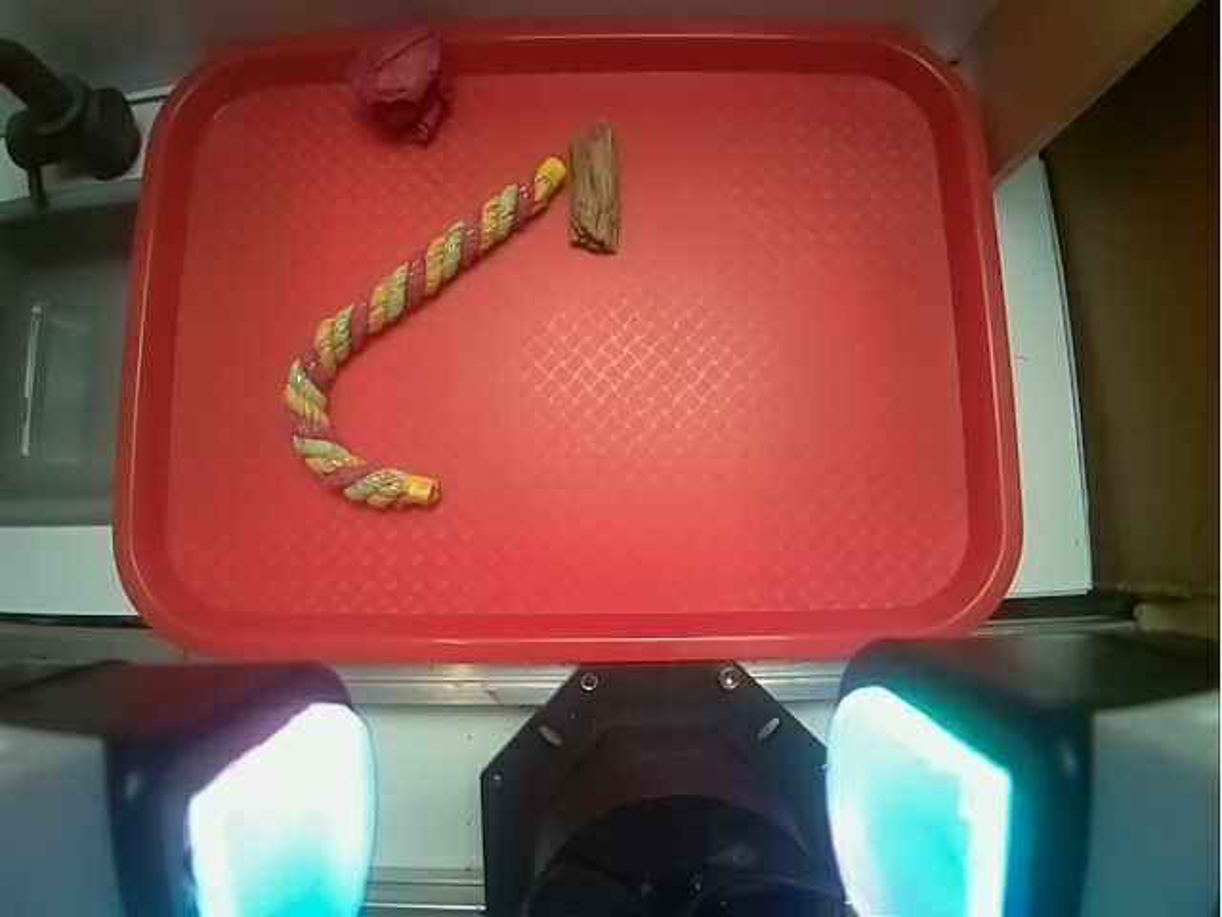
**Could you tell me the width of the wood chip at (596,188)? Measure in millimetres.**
22

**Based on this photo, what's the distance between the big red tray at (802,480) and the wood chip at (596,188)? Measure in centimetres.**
16.4

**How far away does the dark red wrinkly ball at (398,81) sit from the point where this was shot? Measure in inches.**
10.9

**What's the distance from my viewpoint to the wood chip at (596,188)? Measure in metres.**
0.287

